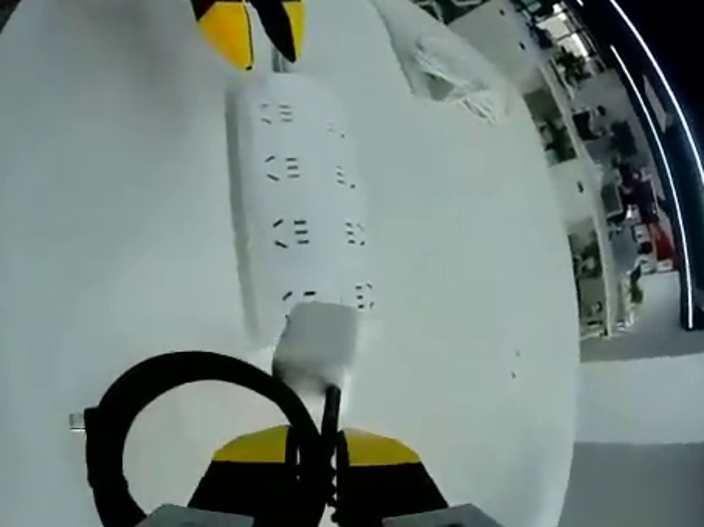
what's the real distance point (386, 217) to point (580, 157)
I get 248.0 centimetres.
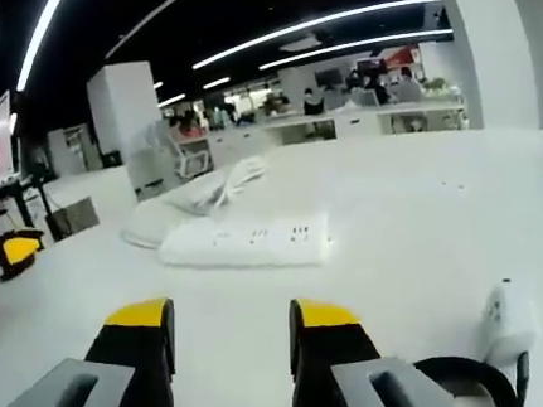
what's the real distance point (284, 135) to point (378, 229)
I get 271.5 centimetres.
